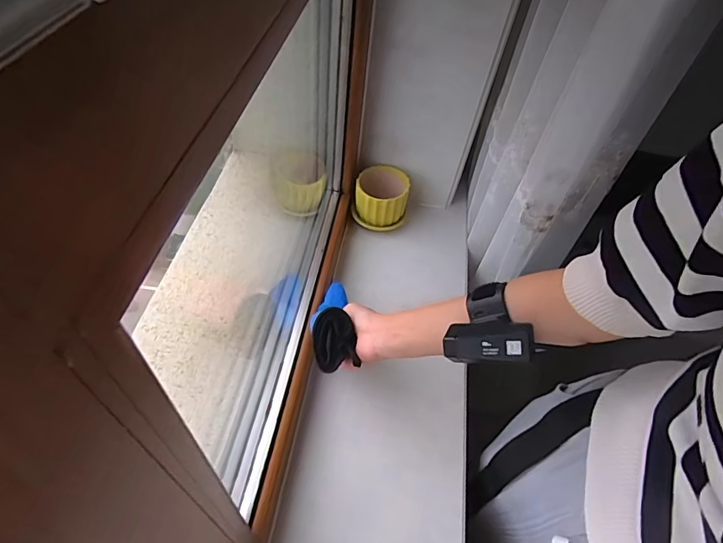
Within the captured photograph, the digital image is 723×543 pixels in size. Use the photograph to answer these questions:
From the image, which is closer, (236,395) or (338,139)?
(236,395)

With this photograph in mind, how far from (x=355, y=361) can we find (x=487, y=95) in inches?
18.49

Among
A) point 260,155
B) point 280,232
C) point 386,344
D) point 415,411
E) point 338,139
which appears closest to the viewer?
point 386,344

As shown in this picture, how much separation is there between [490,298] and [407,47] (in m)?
0.394

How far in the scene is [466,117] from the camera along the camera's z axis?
0.707 meters

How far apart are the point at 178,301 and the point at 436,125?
1.591ft

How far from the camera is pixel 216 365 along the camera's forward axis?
59.8 cm

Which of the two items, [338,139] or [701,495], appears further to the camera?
[338,139]

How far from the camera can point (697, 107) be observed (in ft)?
1.639

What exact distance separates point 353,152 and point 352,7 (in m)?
0.208

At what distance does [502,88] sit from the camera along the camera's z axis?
0.654 metres

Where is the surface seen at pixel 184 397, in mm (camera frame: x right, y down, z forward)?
(-225, 160, 571)

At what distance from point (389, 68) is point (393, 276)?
30.6 centimetres

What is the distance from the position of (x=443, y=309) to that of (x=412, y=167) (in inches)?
14.97

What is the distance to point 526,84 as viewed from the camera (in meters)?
0.569

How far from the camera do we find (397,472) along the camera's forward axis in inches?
20.31

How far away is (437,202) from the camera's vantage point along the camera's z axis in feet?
2.591

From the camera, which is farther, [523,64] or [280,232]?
[280,232]

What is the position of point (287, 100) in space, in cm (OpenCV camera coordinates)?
(-11.3, -26.1, 67.6)

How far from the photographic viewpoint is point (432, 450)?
522mm

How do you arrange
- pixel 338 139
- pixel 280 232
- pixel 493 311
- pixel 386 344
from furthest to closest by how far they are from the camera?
pixel 280 232
pixel 338 139
pixel 386 344
pixel 493 311

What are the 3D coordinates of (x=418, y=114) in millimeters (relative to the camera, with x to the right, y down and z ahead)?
(89, -246, 692)

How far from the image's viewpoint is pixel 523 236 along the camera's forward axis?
580 millimetres
